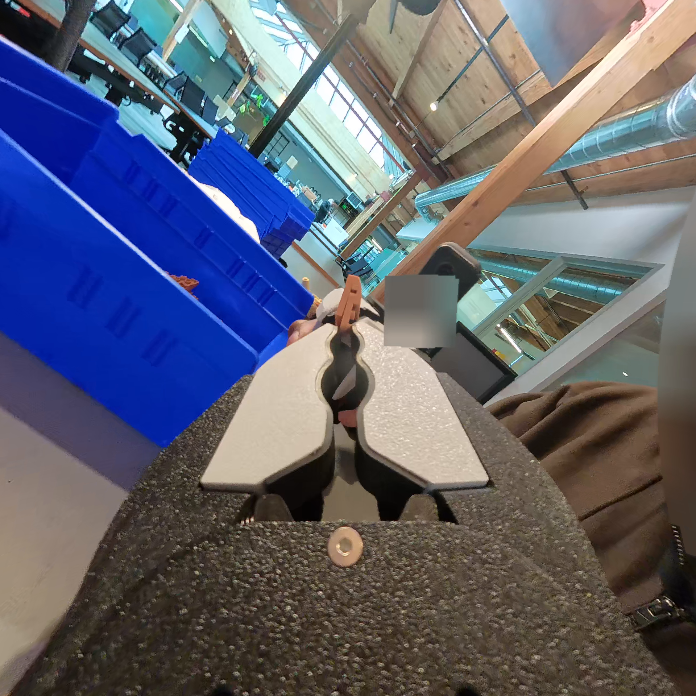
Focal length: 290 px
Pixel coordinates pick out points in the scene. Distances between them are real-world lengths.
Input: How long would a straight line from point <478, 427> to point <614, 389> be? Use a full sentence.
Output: Going straight from point <478, 427> to point <614, 389> covers 45.4 cm.
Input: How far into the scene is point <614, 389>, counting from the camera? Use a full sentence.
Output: Seen from the camera, point <614, 389> lies at a depth of 39.2 cm.
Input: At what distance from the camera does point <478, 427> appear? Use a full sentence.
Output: The distance from the camera to point <478, 427> comes out to 7.6 cm.
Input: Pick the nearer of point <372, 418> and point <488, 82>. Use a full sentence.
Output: In the comparison between point <372, 418> and point <488, 82>, the closer to the camera is point <372, 418>.
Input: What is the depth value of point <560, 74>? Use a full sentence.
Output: Measured from the camera, point <560, 74> is 157.7 cm away.
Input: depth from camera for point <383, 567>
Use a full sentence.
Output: Looking through the camera, point <383, 567> is about 4.7 cm away.
